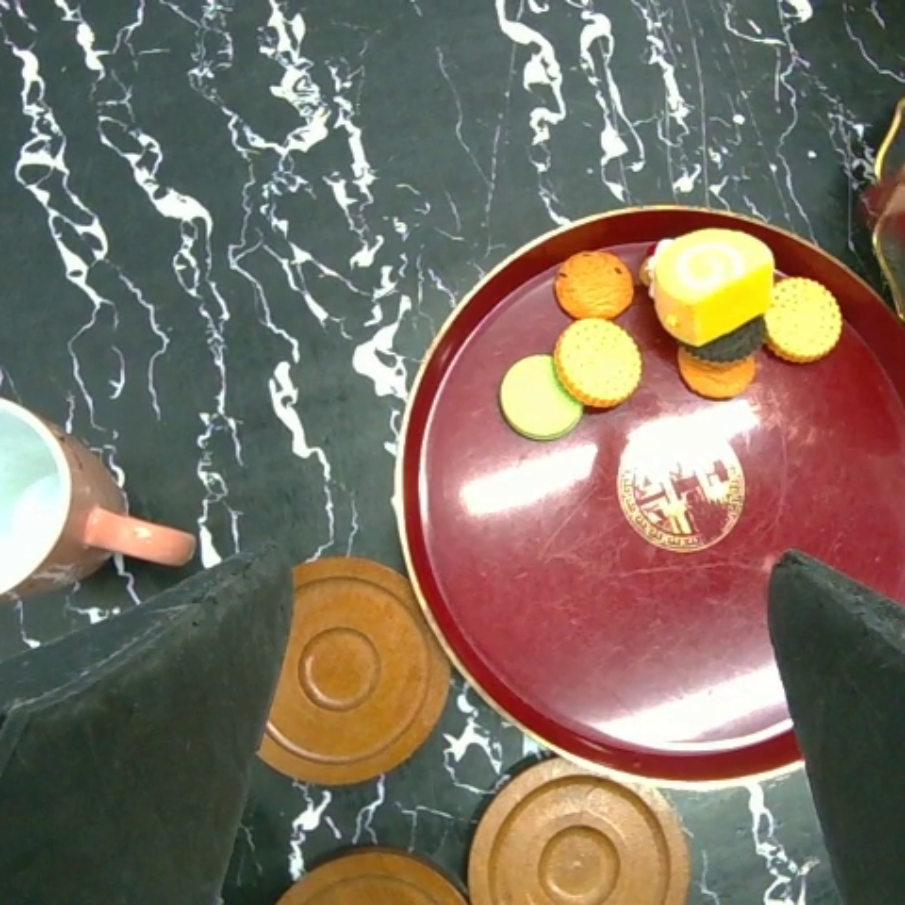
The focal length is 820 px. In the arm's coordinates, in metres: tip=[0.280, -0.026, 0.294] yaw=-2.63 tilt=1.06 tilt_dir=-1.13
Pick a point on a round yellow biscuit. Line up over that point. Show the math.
Round yellow biscuit: pixel (596, 349)
Spot straight below the gripper: (462, 588)
Gap right in the image ≈ 0.068 m
Gap up in the image ≈ 0.125 m
Image right, in the arm's axes = (cos(yaw), sin(yaw)) = (cos(-2.63), sin(-2.63)) = (-0.872, -0.490)
Image up, in the arm's axes = (-sin(yaw), cos(yaw)) = (0.490, -0.872)
Move = gap right * image right + gap up * image up = 0.068 * (-0.872, -0.490) + 0.125 * (0.490, -0.872) = (0.002, -0.142) m
New position = tip + move = (0.280, -0.026) + (0.002, -0.142) = (0.282, -0.168) m
Distance to move = sqrt(0.002^2 + (-0.142)^2) = 0.142 m
Lined up already (within 0.02 m)? 0.142 >= 0.02, so no
